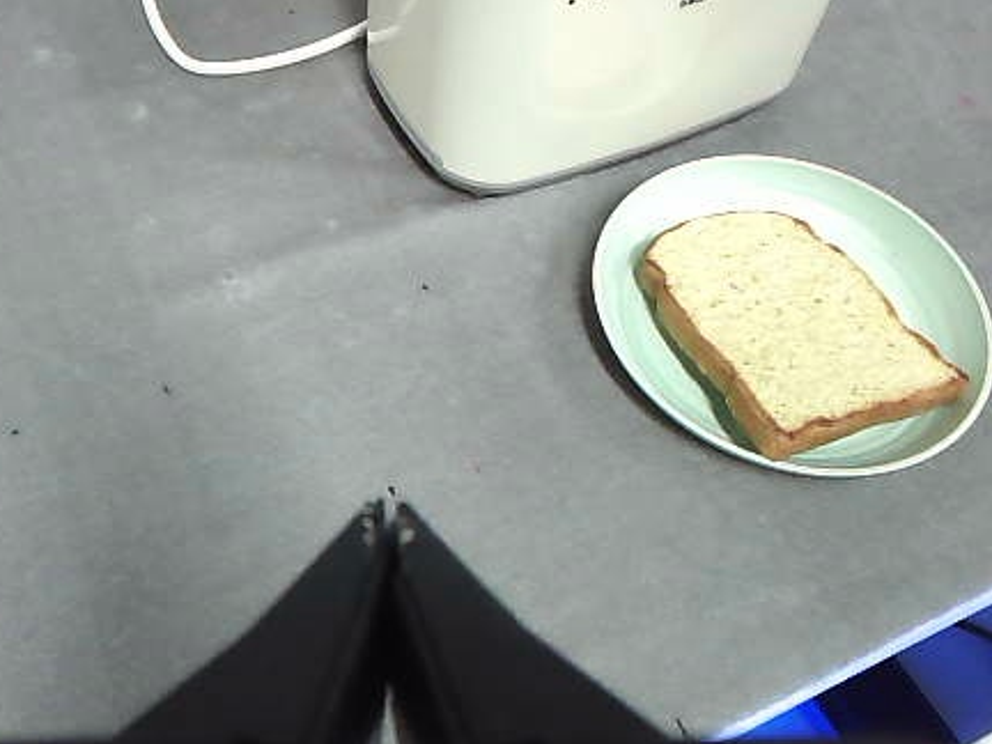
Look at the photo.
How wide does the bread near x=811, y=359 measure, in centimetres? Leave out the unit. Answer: 13.7
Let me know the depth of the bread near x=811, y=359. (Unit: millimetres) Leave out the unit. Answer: 501
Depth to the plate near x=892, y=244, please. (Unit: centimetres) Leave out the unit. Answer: 56.2
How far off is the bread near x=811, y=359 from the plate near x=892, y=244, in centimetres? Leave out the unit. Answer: 10.9
